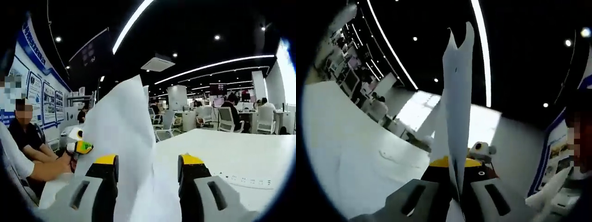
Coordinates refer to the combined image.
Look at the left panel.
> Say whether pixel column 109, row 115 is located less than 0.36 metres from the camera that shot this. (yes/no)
yes
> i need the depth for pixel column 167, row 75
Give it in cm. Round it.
493 centimetres
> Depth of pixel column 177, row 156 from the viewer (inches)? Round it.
17 inches
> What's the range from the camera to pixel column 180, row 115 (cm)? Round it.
369 centimetres
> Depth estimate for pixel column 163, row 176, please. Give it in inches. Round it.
11 inches
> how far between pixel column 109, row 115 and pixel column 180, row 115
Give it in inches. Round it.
149 inches
